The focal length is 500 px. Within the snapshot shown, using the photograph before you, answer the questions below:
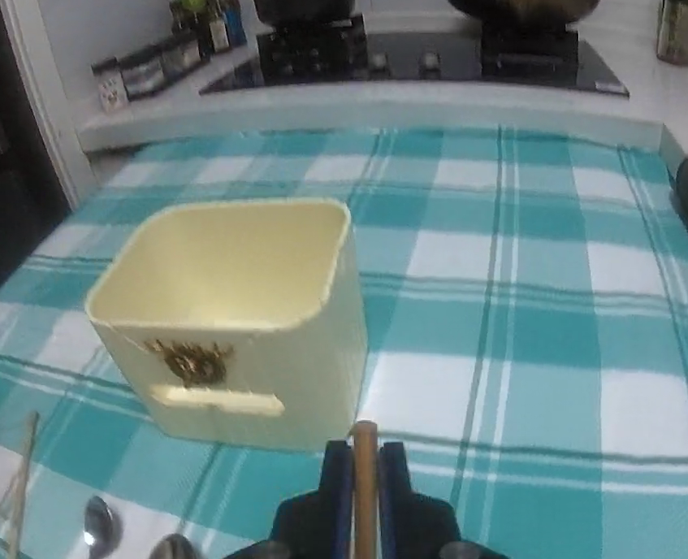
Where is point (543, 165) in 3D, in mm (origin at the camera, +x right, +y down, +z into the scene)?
(263, -156, 614)

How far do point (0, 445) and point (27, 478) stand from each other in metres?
0.061

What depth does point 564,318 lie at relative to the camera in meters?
0.400

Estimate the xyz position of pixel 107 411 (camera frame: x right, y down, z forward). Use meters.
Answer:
(-0.204, 0.109, 0.383)

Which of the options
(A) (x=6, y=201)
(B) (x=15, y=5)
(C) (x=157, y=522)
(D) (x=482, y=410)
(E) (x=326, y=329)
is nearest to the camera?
(E) (x=326, y=329)

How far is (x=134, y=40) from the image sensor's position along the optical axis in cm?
98.7

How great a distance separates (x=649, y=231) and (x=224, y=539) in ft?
1.706

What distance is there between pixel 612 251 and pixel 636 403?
196mm

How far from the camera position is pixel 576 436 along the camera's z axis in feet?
1.016

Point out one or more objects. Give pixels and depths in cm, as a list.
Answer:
- tablecloth [534,331]: 39.5 cm

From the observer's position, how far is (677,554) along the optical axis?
22.5cm

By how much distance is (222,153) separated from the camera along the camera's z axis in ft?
2.495

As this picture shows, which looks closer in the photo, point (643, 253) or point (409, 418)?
point (409, 418)

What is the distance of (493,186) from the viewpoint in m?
0.585

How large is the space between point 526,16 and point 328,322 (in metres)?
0.741

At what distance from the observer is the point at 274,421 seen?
312 mm

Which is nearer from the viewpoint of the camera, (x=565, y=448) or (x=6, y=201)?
(x=565, y=448)

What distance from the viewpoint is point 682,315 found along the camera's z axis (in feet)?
1.257
